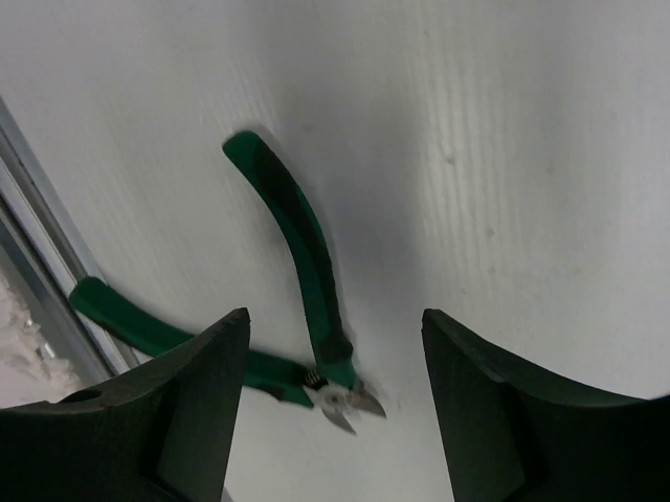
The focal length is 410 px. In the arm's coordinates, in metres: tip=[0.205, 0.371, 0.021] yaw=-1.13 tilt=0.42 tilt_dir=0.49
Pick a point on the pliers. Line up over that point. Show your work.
Pliers: pixel (306, 274)
Spot straight below the gripper: (336, 285)
Gap right in the picture ≈ -0.011 m
Gap up in the picture ≈ 0.006 m
Picture right, in the arm's axes = (cos(yaw), sin(yaw)) = (cos(-1.13), sin(-1.13)) = (0.427, -0.904)
Picture up, in the arm's axes = (-sin(yaw), cos(yaw)) = (0.904, 0.427)
Move = gap right · picture right + gap up · picture up = -0.011 · (0.427, -0.904) + 0.006 · (0.904, 0.427) = (0.001, 0.013) m
Goal = tip + move = (0.205, 0.371) + (0.001, 0.013) = (0.206, 0.384) m
Length of the move = √(0.001² + 0.013²) = 0.013 m
Lined up before moving (within 0.02 m)? 0.013 < 0.02, so yes
